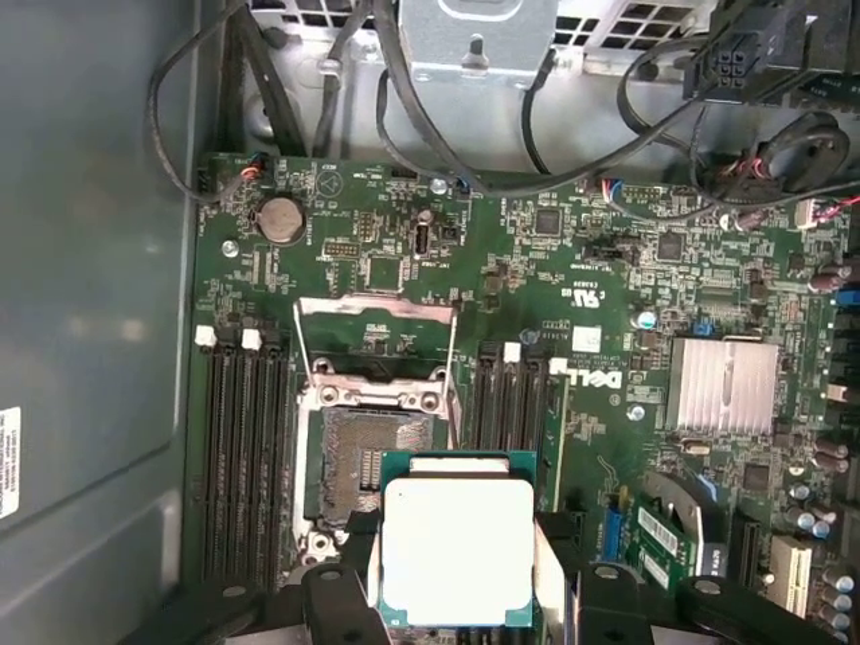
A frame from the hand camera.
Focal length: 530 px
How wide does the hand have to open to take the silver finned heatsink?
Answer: About 4.7 cm.
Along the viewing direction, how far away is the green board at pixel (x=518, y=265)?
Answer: About 25.2 cm.
